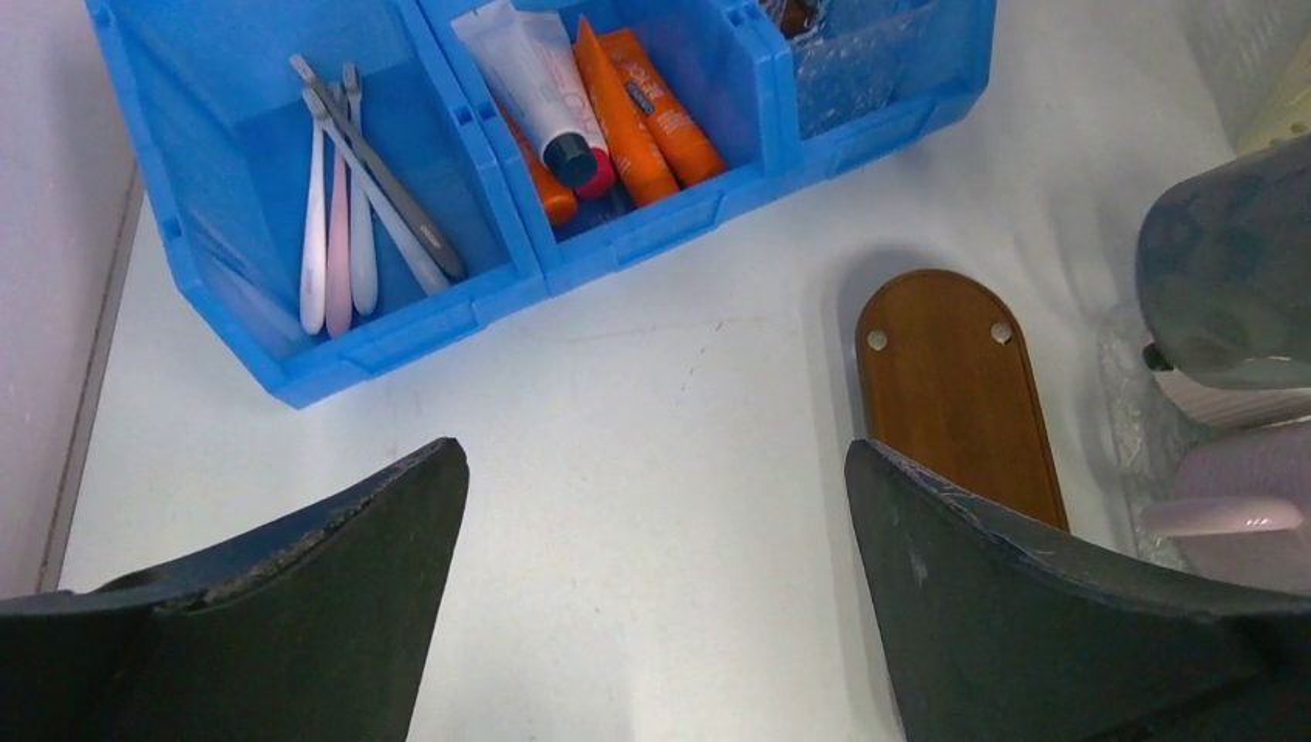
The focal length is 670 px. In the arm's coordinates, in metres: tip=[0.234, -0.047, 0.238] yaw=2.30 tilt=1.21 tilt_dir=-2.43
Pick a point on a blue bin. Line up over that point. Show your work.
Blue bin: pixel (410, 333)
Going straight down, the gripper lands at: (644, 547)
Gap right in the image ~ -0.126 m
Gap up in the image ~ 0.106 m
Image right, in the arm's axes = (cos(yaw), sin(yaw)) = (cos(2.30), sin(2.30)) = (-0.666, 0.746)
Image up, in the arm's axes = (-sin(yaw), cos(yaw)) = (-0.746, -0.666)
Move = gap right * image right + gap up * image up = -0.126 * (-0.666, 0.746) + 0.106 * (-0.746, -0.666) = (0.005, -0.165) m
Goal = tip + move = (0.234, -0.047) + (0.005, -0.165) = (0.239, -0.212) m
Length of the move = sqrt(0.005**2 + (-0.165)**2) = 0.165 m
Lined up already (within 0.02 m)? 0.165 >= 0.02, so no
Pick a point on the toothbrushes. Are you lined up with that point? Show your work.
Toothbrushes: pixel (364, 268)
Going straight down, the gripper lands at: (644, 547)
Gap right in the image ~ -0.173 m
Gap up in the image ~ 0.165 m
Image right, in the arm's axes = (cos(yaw), sin(yaw)) = (cos(2.30), sin(2.30)) = (-0.666, 0.746)
Image up, in the arm's axes = (-sin(yaw), cos(yaw)) = (-0.746, -0.666)
Move = gap right * image right + gap up * image up = -0.173 * (-0.666, 0.746) + 0.165 * (-0.746, -0.666) = (-0.008, -0.239) m
Goal = tip + move = (0.234, -0.047) + (-0.008, -0.239) = (0.226, -0.286) m
Length of the move = sqrt((-0.008)**2 + (-0.239)**2) = 0.239 m
Lined up (within 0.02 m)? 0.239 >= 0.02, so no
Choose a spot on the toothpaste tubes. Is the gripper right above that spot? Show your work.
Toothpaste tubes: pixel (620, 108)
Going straight down, the gripper lands at: (644, 547)
Gap right in the image ~ -0.017 m
Gap up in the image ~ 0.268 m
Image right, in the arm's axes = (cos(yaw), sin(yaw)) = (cos(2.30), sin(2.30)) = (-0.666, 0.746)
Image up, in the arm's axes = (-sin(yaw), cos(yaw)) = (-0.746, -0.666)
Move = gap right * image right + gap up * image up = -0.017 * (-0.666, 0.746) + 0.268 * (-0.746, -0.666) = (-0.189, -0.191) m
Goal = tip + move = (0.234, -0.047) + (-0.189, -0.191) = (0.045, -0.238) m
Length of the move = sqrt((-0.189)**2 + (-0.191)**2) = 0.269 m
Lined up (within 0.02 m)? 0.269 >= 0.02, so no
